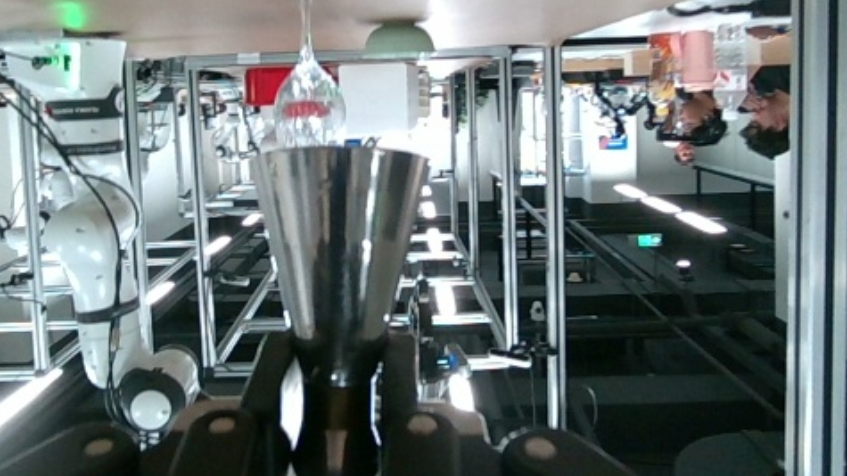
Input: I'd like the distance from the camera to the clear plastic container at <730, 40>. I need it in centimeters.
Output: The camera is 164.9 centimeters from the clear plastic container at <730, 40>.
